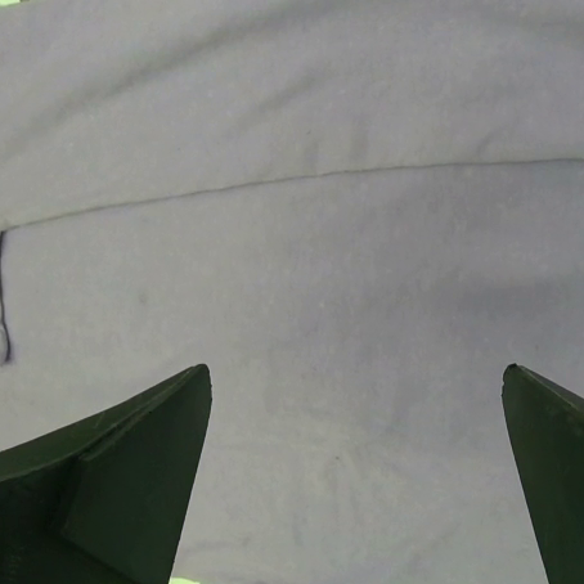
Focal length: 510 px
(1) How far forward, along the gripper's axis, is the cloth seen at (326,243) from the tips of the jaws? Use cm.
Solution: 10.9
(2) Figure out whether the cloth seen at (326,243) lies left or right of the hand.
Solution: left
